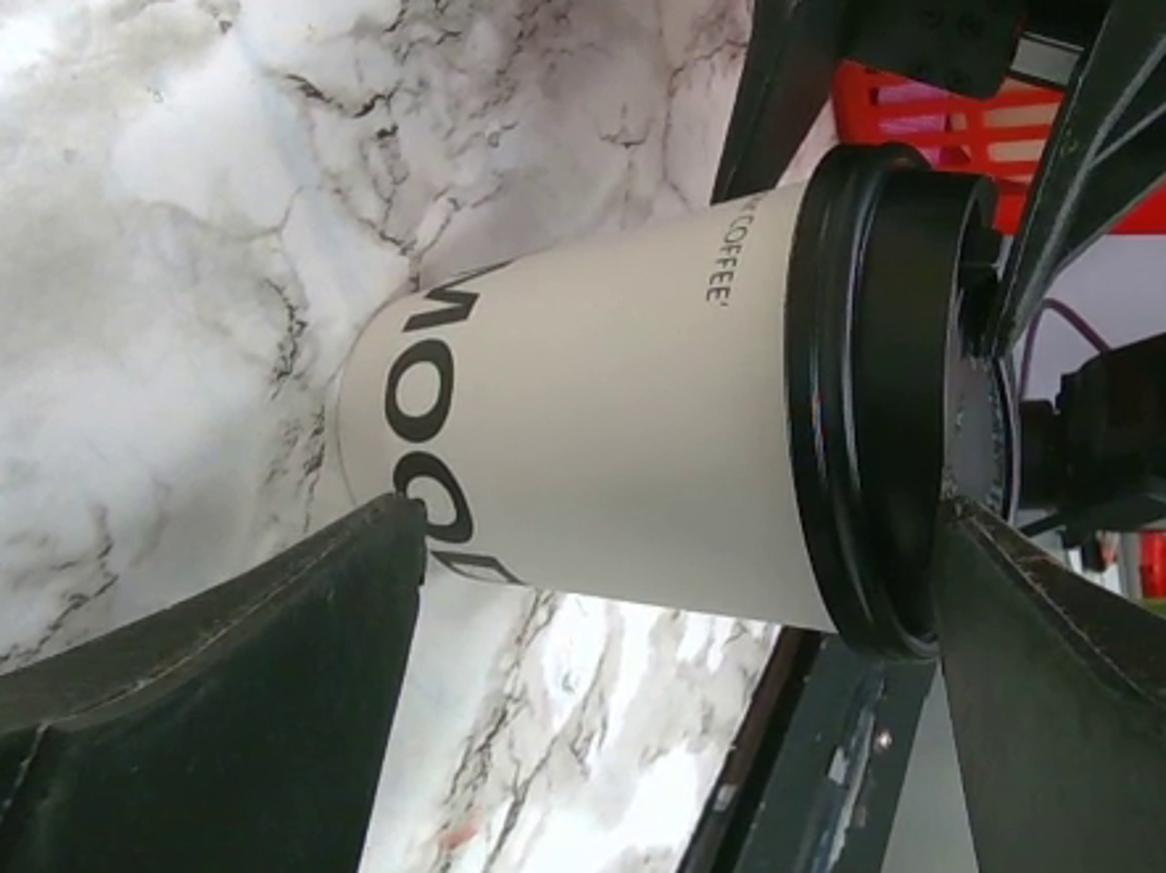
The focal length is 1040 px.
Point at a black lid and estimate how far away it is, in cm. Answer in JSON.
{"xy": [895, 410], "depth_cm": 14.6}
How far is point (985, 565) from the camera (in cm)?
11.8
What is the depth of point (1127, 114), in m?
0.203
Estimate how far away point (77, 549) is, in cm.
15.6
